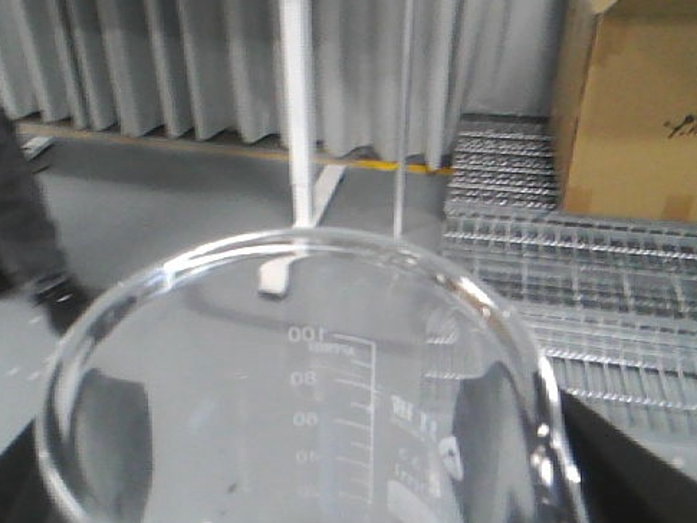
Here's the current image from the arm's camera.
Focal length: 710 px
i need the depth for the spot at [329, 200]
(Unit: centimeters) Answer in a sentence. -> In this image, the depth of the spot at [329, 200] is roughly 209.0 cm.
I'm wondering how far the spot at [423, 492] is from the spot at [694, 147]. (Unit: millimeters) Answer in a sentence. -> A string stretched from the spot at [694, 147] to the spot at [423, 492] would measure 1558 mm.
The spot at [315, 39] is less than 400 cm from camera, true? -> Yes.
